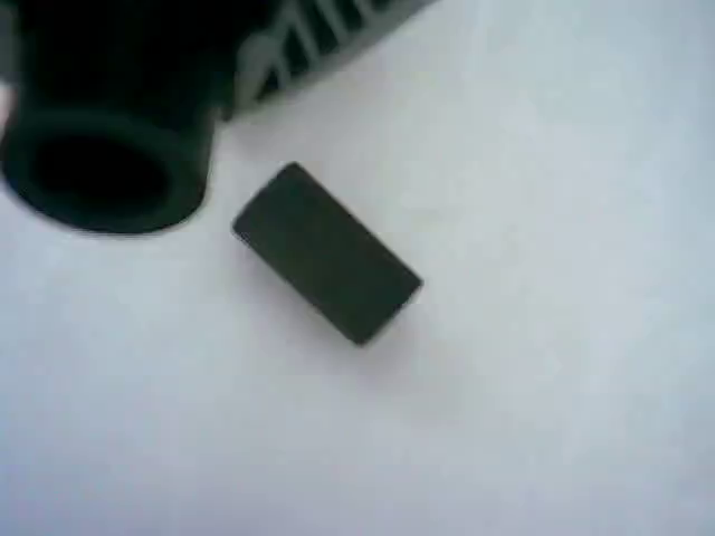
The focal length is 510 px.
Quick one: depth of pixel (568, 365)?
Roughly 250 mm.
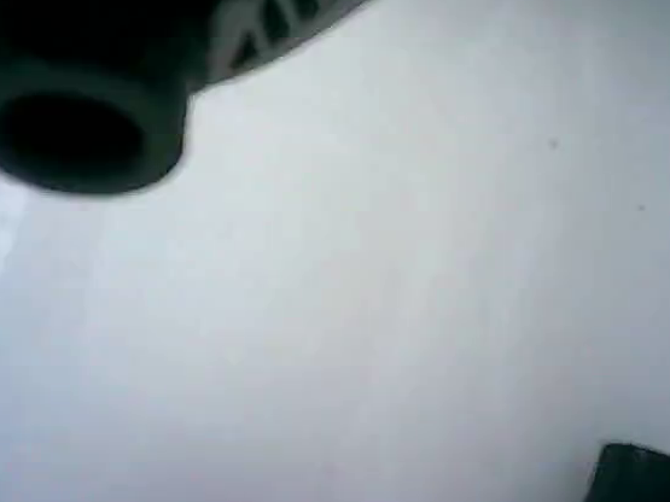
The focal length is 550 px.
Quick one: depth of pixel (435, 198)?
Roughly 223 mm.
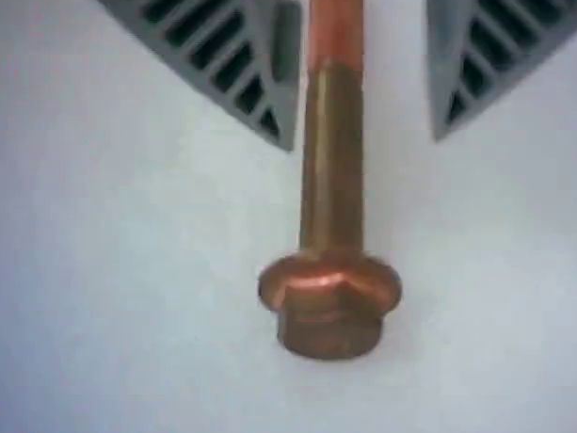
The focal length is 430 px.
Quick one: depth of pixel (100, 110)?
Roughly 143 mm.
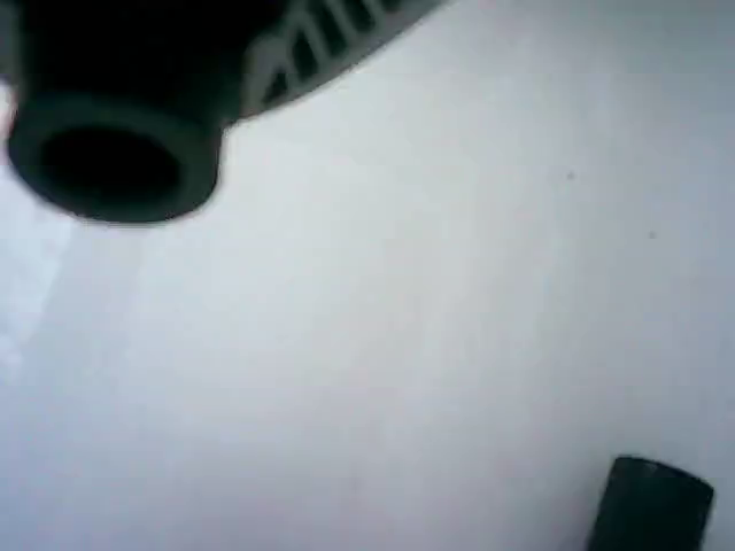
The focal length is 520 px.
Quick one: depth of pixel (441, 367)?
Roughly 235 mm.
